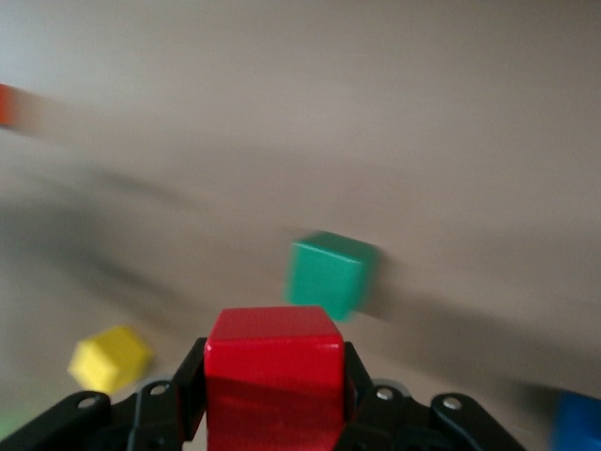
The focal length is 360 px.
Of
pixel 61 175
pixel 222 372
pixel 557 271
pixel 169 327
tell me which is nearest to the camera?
pixel 222 372

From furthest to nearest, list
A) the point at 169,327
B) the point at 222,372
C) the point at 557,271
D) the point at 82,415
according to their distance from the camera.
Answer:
the point at 169,327
the point at 557,271
the point at 222,372
the point at 82,415

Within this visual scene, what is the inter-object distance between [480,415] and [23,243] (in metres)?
0.588

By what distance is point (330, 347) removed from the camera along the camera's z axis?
138 millimetres

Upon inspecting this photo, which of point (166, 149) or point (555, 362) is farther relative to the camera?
point (166, 149)

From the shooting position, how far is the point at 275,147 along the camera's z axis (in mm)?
310

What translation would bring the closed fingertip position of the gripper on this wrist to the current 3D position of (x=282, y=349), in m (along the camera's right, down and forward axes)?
(0.003, -0.013, -0.026)

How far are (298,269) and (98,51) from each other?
1.085 feet

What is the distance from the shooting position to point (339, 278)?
24.6 cm

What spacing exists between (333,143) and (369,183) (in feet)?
0.141

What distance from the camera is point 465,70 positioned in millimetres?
241

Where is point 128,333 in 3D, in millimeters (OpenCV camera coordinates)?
(-201, 122, 414)

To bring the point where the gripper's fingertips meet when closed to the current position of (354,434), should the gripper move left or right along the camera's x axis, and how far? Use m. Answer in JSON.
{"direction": "right", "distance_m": 0.023}

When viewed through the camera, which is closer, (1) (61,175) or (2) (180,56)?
(2) (180,56)

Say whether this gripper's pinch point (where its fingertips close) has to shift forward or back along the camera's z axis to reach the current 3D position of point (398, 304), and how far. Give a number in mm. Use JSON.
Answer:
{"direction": "forward", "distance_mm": 120}

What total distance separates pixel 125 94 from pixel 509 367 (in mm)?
426

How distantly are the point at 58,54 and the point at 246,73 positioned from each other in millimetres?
260

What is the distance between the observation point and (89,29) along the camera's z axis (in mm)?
385

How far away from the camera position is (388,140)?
0.885 ft

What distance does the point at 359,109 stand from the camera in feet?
0.905

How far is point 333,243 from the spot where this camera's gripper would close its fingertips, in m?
0.118

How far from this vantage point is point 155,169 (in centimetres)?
37.1

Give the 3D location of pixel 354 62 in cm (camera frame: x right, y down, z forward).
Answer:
(3.9, -12.3, 27.1)

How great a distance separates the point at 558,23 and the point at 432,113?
0.085 meters

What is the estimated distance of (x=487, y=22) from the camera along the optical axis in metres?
0.232

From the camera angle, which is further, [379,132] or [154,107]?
[154,107]

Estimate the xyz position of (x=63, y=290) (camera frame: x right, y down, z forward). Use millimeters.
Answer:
(-312, 83, 469)
